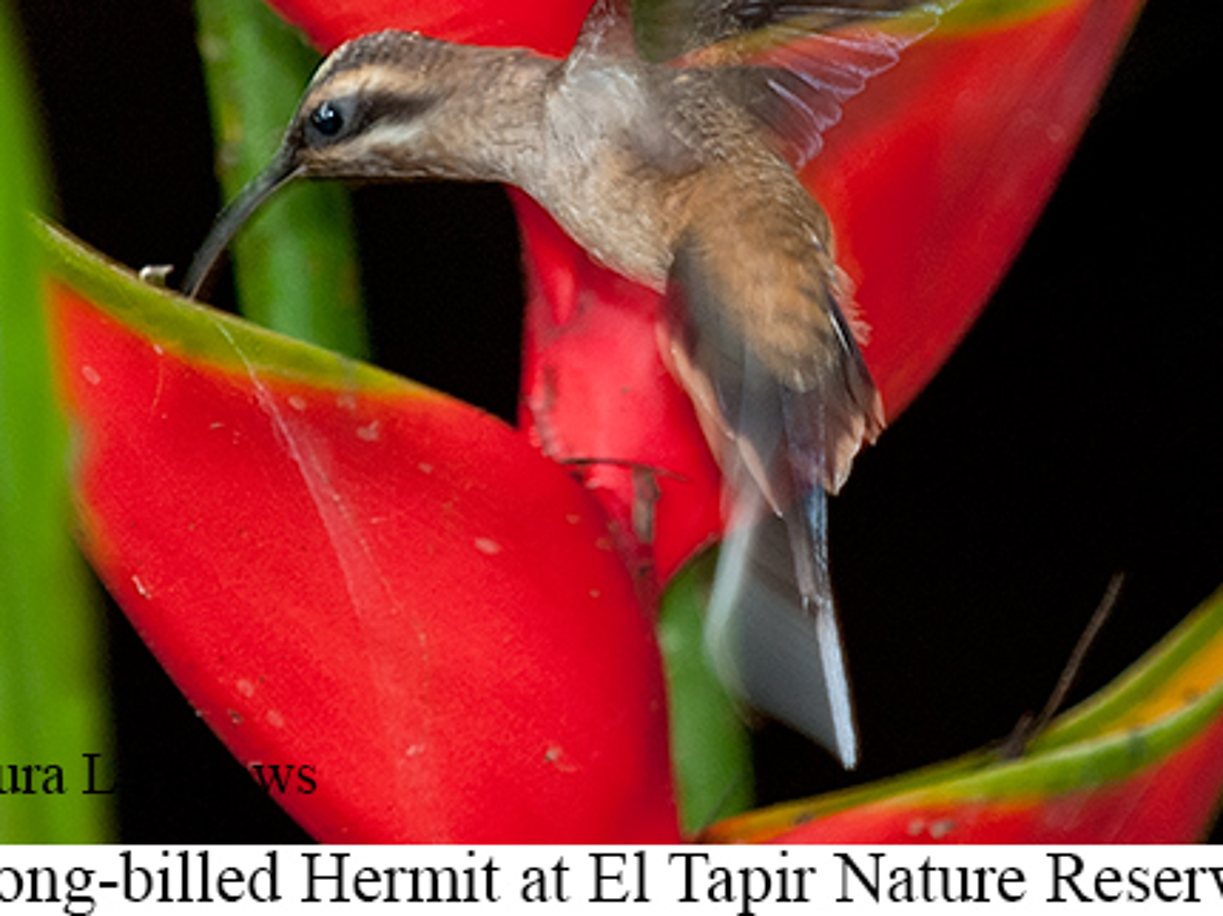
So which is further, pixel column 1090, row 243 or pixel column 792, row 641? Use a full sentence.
Out of pixel column 1090, row 243 and pixel column 792, row 641, the one further from the camera is pixel column 1090, row 243.

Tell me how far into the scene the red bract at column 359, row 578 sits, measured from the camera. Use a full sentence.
From the lens, the red bract at column 359, row 578 is about 26.9 cm away.

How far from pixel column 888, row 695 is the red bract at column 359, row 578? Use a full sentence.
The segment joining the red bract at column 359, row 578 and pixel column 888, row 695 has a length of 11.2 cm.

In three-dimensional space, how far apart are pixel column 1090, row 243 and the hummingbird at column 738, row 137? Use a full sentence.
Going straight from pixel column 1090, row 243 to the hummingbird at column 738, row 137 covers 8.6 cm.

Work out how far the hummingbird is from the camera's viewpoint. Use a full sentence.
In this image, the depth of the hummingbird is roughly 30.5 cm.

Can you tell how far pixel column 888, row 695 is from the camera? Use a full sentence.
The depth at pixel column 888, row 695 is 35.0 cm.

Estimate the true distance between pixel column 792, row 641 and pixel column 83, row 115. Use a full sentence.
Between pixel column 792, row 641 and pixel column 83, row 115, the distance is 12.2 cm.

